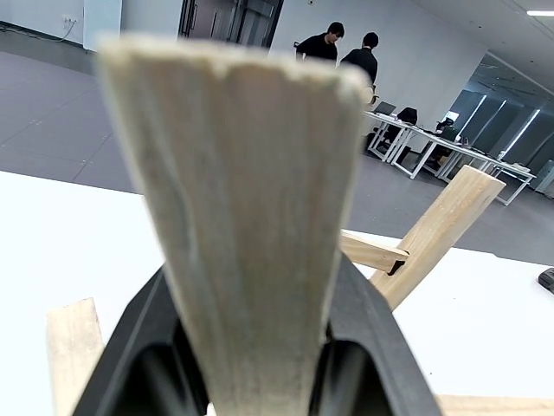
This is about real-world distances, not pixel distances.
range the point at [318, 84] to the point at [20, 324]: 29.4 cm
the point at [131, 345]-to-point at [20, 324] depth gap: 15.6 cm
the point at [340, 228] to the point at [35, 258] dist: 33.0 cm
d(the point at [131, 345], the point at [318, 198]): 5.0 cm
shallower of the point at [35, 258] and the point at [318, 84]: the point at [318, 84]
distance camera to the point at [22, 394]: 17.6 cm
